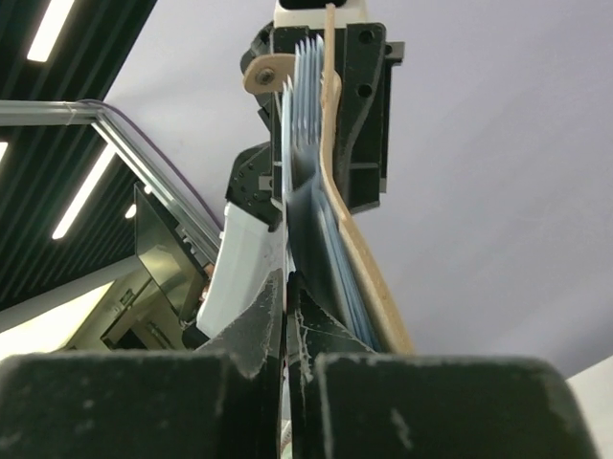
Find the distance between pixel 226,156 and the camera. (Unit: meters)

roughly 0.78 meters

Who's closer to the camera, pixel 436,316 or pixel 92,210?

pixel 436,316

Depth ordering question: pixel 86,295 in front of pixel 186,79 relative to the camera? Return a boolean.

false

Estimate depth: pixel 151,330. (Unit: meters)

roughly 4.17 meters

